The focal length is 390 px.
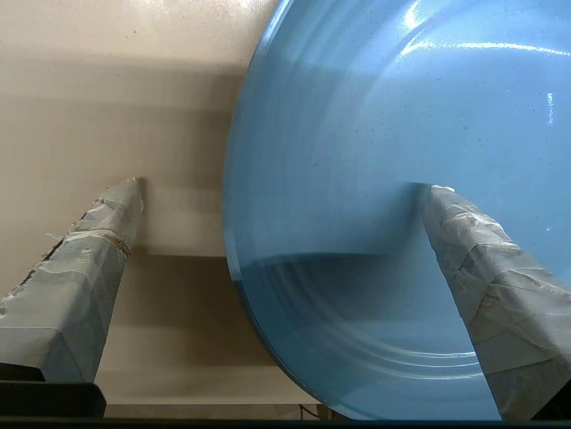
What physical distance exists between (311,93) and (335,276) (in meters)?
0.067

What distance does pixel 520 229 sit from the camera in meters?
0.163

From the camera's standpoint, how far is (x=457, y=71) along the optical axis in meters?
0.137

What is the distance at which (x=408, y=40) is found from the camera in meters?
0.129

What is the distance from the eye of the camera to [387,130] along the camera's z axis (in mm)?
138

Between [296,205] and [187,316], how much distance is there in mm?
65

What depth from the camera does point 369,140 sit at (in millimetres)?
137

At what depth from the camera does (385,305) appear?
15.5 cm

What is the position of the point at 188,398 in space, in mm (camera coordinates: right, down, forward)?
(-44, 83, 168)

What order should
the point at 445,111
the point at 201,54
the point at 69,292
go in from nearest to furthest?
the point at 69,292 → the point at 201,54 → the point at 445,111

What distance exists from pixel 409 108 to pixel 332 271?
0.065 m

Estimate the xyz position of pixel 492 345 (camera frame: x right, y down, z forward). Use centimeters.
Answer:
(4.7, 3.0, 9.2)

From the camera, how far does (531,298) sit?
0.086 metres

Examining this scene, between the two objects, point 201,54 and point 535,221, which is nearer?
point 201,54

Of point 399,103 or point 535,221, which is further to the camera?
point 535,221

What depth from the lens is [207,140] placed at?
0.425ft

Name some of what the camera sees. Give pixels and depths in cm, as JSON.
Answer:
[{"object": "dish", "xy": [404, 118], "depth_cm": 13.9}]

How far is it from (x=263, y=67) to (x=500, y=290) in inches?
3.46
